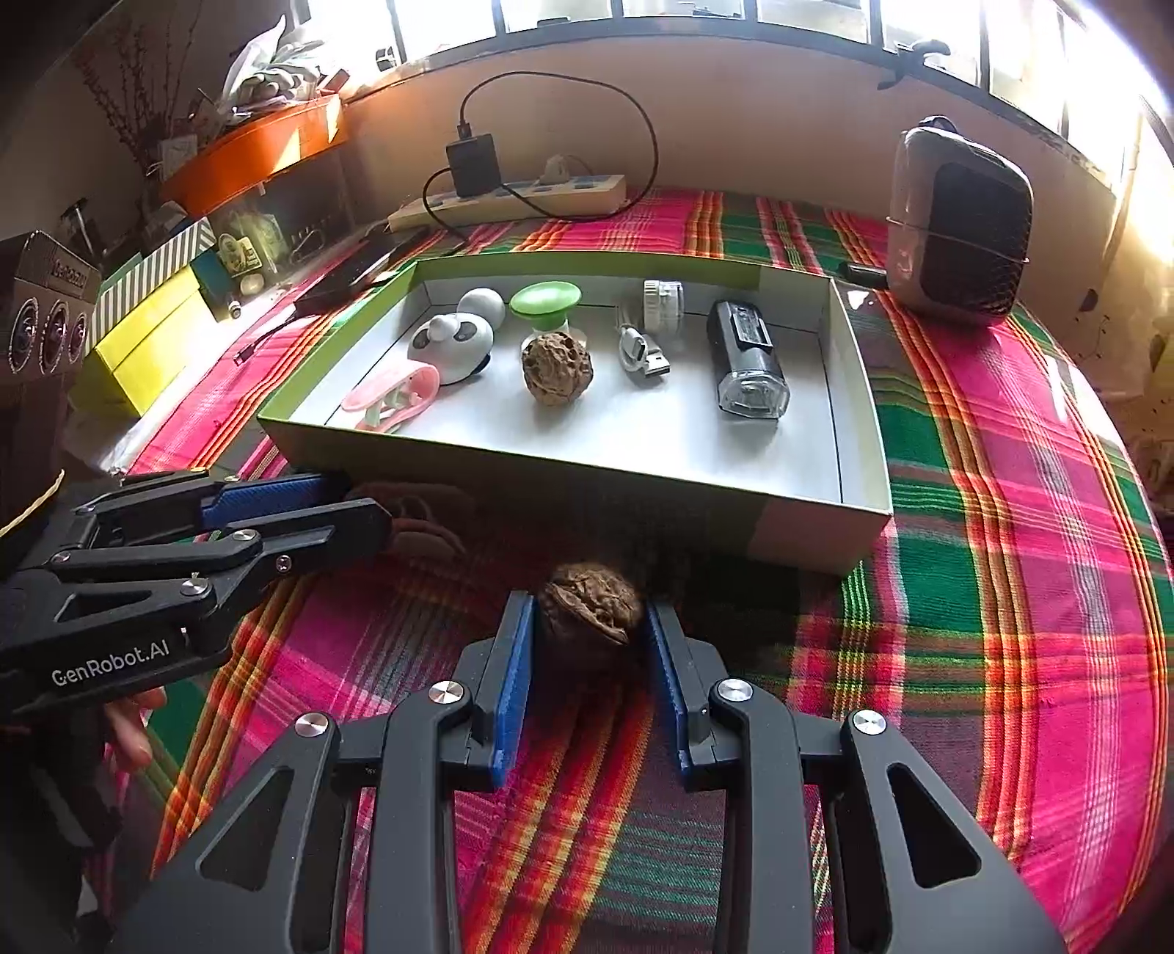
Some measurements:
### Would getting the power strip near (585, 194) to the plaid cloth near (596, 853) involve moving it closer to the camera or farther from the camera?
closer

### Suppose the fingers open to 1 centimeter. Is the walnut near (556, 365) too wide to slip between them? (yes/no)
yes

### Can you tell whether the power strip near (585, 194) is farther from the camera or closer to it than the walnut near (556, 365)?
farther

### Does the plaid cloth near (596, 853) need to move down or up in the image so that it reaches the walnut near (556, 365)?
up

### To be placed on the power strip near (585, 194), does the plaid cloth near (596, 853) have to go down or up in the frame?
up

